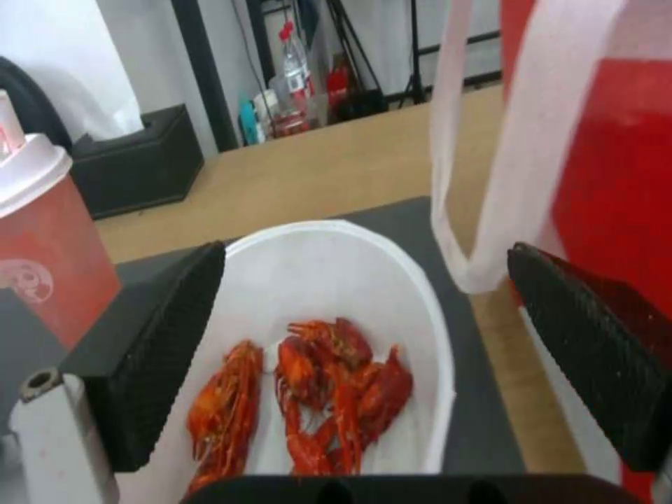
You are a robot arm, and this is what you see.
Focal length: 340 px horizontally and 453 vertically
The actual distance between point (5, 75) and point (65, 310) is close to 19.1 in.
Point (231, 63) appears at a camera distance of 40.8 in.
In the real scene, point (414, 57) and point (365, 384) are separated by 88.4 in, point to point.
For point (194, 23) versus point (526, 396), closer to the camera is point (526, 396).
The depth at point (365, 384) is 11.2 in.
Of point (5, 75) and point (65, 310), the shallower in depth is point (65, 310).
